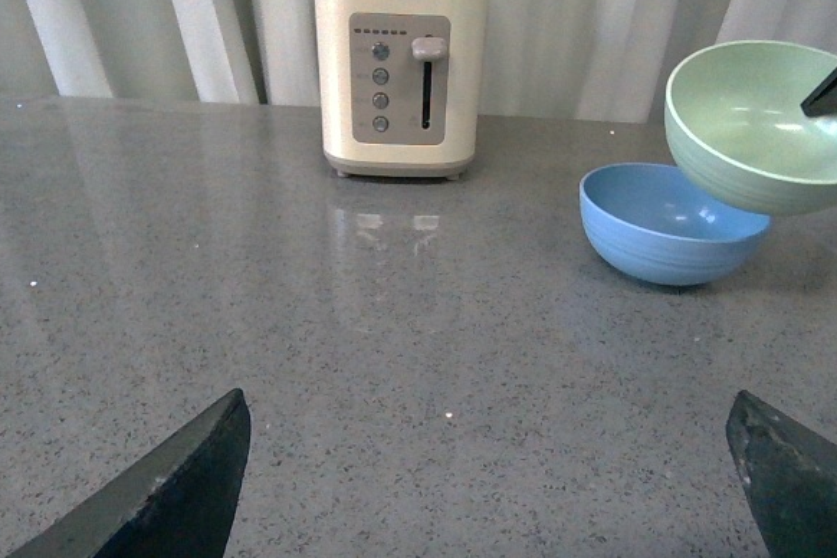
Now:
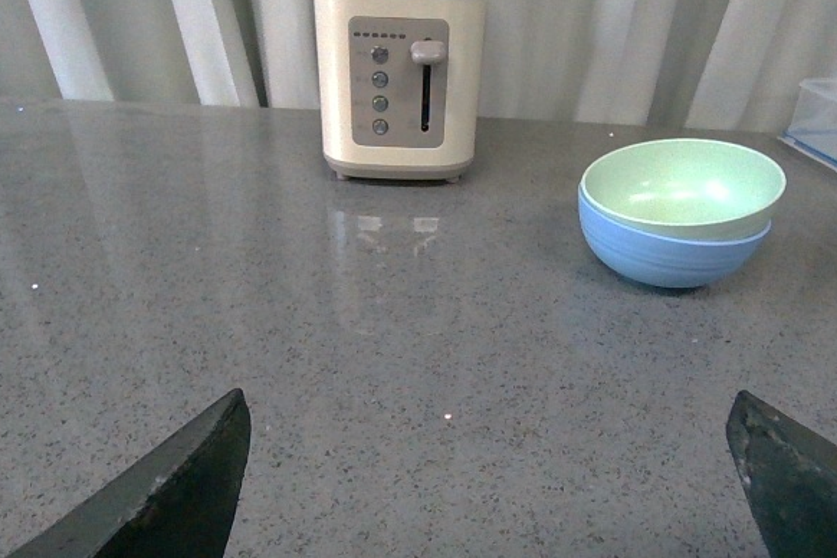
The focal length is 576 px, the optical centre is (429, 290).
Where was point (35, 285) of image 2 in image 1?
[33, 282]
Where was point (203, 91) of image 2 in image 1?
[202, 88]
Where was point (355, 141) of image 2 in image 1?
[356, 138]
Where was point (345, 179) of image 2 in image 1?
[346, 176]
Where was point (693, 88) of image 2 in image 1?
hidden
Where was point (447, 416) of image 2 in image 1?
[448, 415]
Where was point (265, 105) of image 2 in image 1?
[265, 102]
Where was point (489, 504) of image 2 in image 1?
[491, 503]
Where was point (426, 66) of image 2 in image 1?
[427, 63]
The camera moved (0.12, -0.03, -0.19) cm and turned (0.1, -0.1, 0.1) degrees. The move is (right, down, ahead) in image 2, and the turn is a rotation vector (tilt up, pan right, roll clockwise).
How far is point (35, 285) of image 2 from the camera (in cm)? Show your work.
In image 1: (33, 282)
Lens distortion: small
Corrected for the turn = (33, 282) rotated by (-0.1, 0.1, -0.1) degrees = (34, 284)
Disparity in x = 34 - 35 = -1 px, too small to triangulate
Depth ~ 39.3 cm
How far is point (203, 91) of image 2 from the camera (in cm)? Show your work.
In image 1: (202, 88)
Lens distortion: small
Corrected for the turn = (202, 88) rotated by (-0.1, 0.1, -0.1) degrees = (203, 90)
Disparity in y = 90 - 91 = -1 px, too small to triangulate
Depth ~ 78.3 cm
